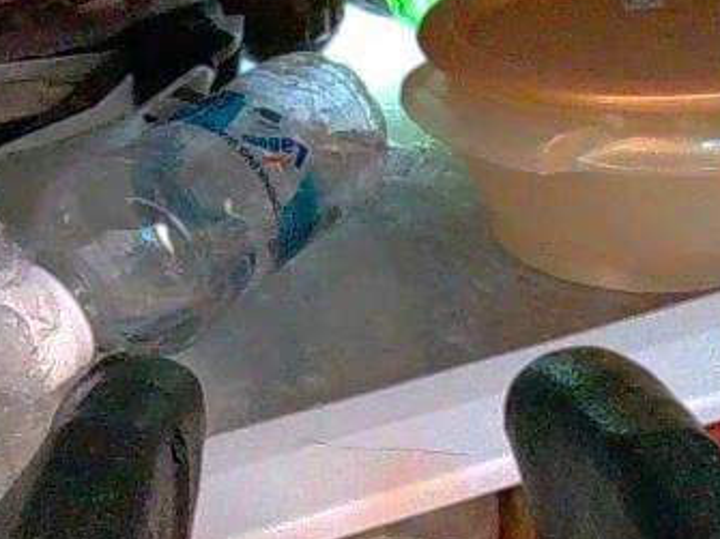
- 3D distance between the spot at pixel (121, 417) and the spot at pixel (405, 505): 0.117 m
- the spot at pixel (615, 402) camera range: 0.086 m
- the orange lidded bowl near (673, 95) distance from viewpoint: 0.204 m
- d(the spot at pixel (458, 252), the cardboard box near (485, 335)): Not visible
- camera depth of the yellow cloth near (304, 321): No yellow cloth in this image
